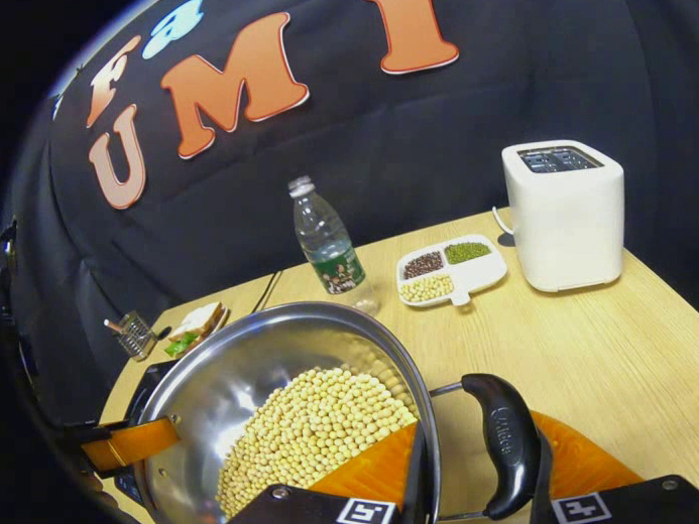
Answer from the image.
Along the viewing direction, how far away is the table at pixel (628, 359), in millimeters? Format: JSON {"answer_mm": 203}
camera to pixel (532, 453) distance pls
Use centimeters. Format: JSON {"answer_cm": 8.1}
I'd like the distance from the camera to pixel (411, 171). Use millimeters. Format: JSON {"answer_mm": 669}
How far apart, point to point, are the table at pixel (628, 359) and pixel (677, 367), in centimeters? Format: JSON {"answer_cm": 5.3}
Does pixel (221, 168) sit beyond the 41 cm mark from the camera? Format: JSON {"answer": true}
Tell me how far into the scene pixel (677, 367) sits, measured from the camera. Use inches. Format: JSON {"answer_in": 6.3}
